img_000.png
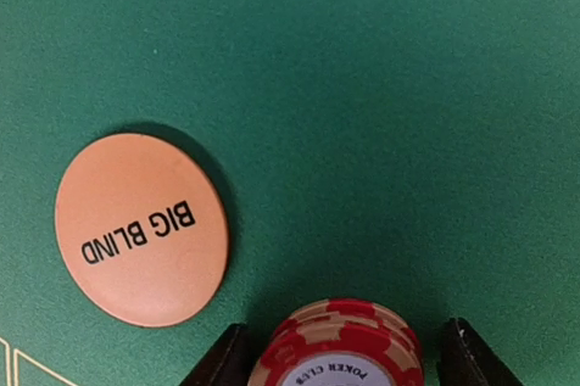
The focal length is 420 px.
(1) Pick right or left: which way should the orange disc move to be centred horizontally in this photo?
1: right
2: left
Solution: 1: right
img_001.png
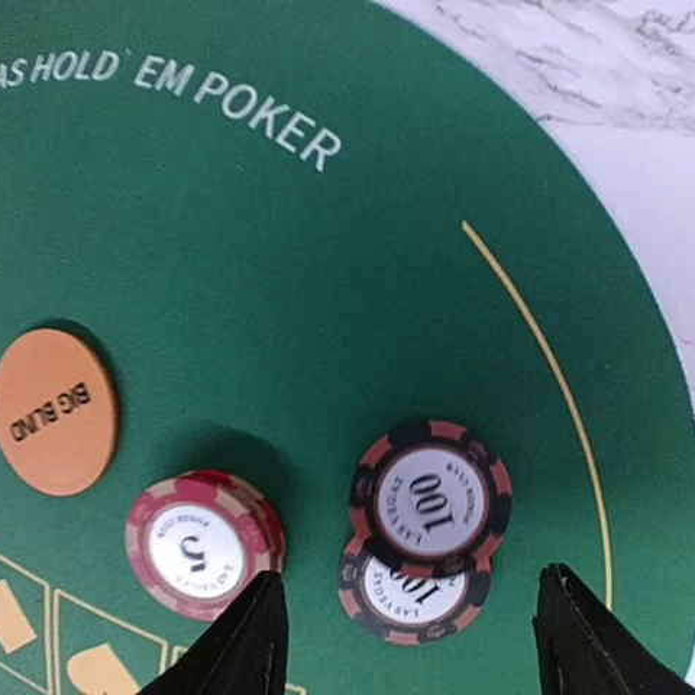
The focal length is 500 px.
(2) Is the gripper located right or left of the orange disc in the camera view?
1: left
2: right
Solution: 2: right
